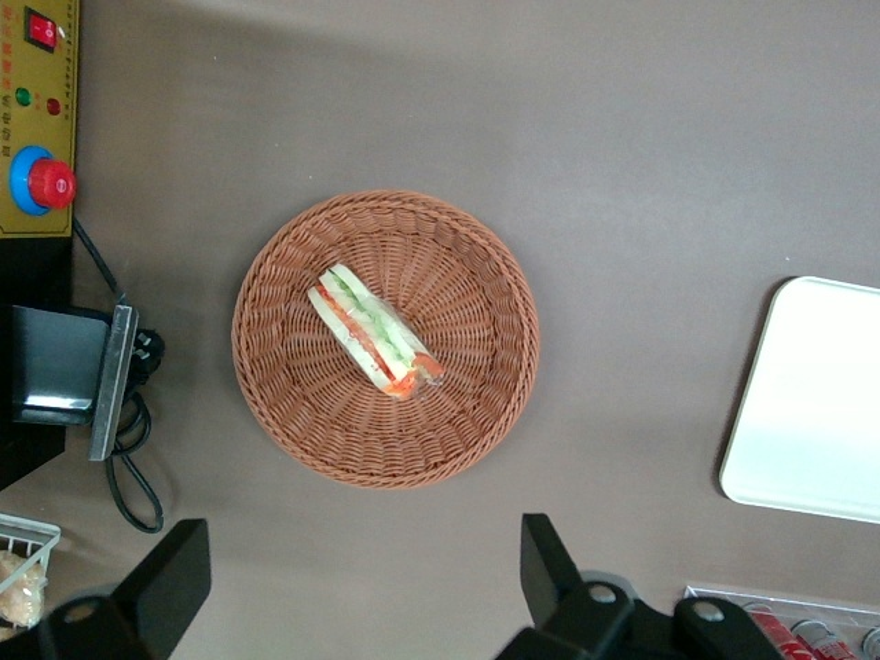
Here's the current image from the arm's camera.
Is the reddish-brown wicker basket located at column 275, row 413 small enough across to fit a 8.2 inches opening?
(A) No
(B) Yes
A
